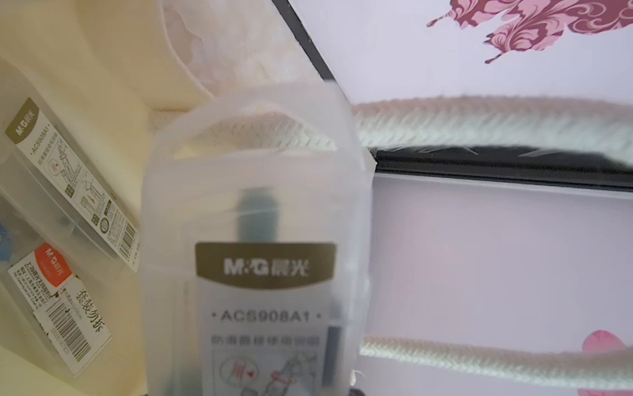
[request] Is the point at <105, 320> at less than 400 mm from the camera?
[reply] Yep
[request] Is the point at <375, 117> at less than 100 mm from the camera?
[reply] Yep
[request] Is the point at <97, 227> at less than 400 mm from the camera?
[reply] Yep
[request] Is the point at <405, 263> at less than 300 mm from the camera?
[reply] Nope
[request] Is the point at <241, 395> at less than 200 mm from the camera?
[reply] Yep
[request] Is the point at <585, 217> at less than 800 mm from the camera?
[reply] Yep
